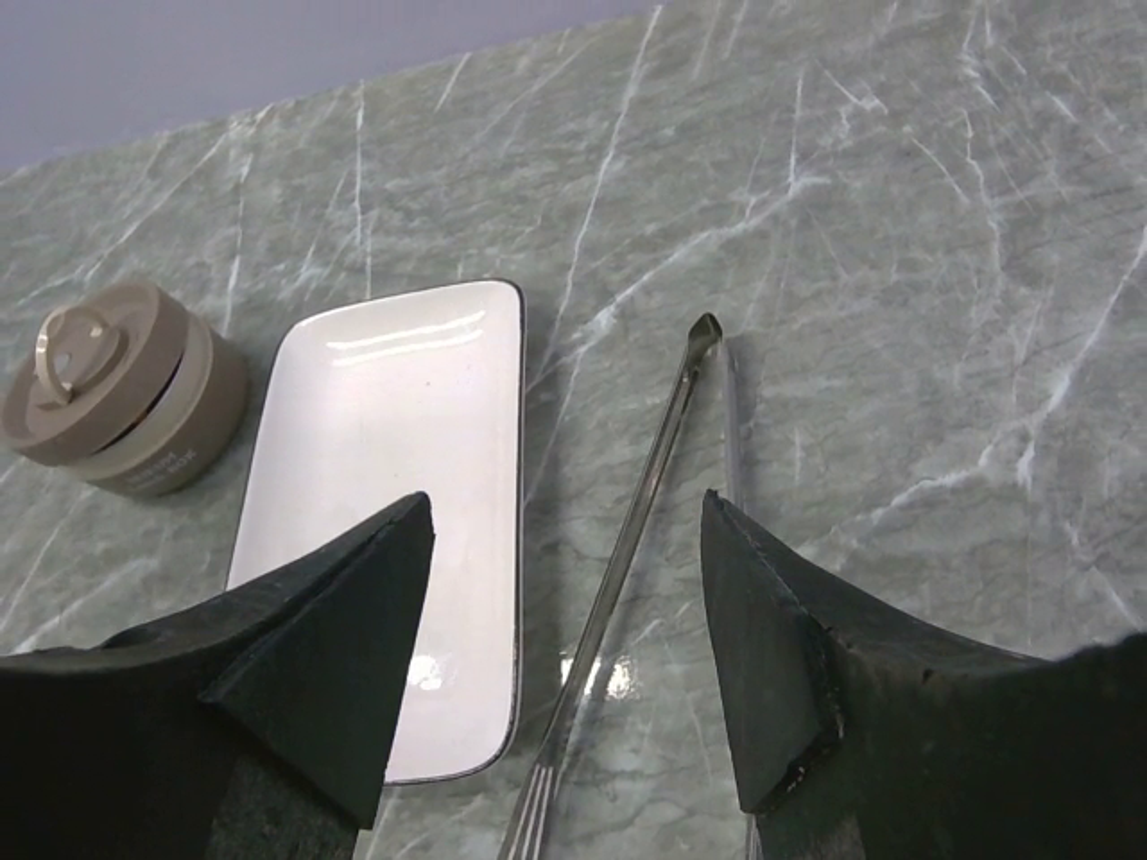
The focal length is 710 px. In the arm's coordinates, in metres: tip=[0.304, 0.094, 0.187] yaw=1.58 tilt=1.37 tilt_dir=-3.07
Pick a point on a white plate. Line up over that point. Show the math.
White plate: at (396, 393)
Going straight down, the gripper lands at: (697, 657)
Offset right in the image: about -0.157 m
Offset up in the image: about 0.147 m
Image right, in the arm's axes = (cos(yaw), sin(yaw)) = (cos(1.58), sin(1.58)) = (-0.009, 1.000)
Image up, in the arm's axes = (-sin(yaw), cos(yaw)) = (-1.000, -0.009)
Move = offset right * image right + offset up * image up = -0.157 * (-0.009, 1.000) + 0.147 * (-1.000, -0.009) = (-0.146, -0.158) m
Goal = tip + move = (0.304, 0.094) + (-0.146, -0.158) = (0.158, -0.064) m
Distance to move = sqrt((-0.146)^2 + (-0.158)^2) = 0.215 m
Lined up already (within 0.02 m)? 0.215 >= 0.02, so no
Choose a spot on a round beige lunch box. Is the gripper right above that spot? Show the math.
Round beige lunch box: at (129, 393)
Going straight down, the gripper lands at: (697, 657)
Offset right in the image: about -0.283 m
Offset up in the image: about 0.135 m
Image right, in the arm's axes = (cos(yaw), sin(yaw)) = (cos(1.58), sin(1.58)) = (-0.009, 1.000)
Image up, in the arm's axes = (-sin(yaw), cos(yaw)) = (-1.000, -0.009)
Move = offset right * image right + offset up * image up = -0.283 * (-0.009, 1.000) + 0.135 * (-1.000, -0.009) = (-0.132, -0.284) m
Goal = tip + move = (0.304, 0.094) + (-0.132, -0.284) = (0.172, -0.190) m
Distance to move = sqrt((-0.132)^2 + (-0.284)^2) = 0.313 m
Lined up (within 0.02 m)? 0.313 >= 0.02, so no
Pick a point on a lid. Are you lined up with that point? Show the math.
Lid: at (110, 350)
Going straight down, the gripper lands at: (697, 657)
Offset right in the image: about -0.296 m
Offset up in the image: about 0.159 m
Image right, in the arm's axes = (cos(yaw), sin(yaw)) = (cos(1.58), sin(1.58)) = (-0.009, 1.000)
Image up, in the arm's axes = (-sin(yaw), cos(yaw)) = (-1.000, -0.009)
Move = offset right * image right + offset up * image up = -0.296 * (-0.009, 1.000) + 0.159 * (-1.000, -0.009) = (-0.156, -0.297) m
Goal = tip + move = (0.304, 0.094) + (-0.156, -0.297) = (0.148, -0.203) m
Distance to move = sqrt((-0.156)^2 + (-0.297)^2) = 0.335 m
Lined up (within 0.02 m)? 0.335 >= 0.02, so no
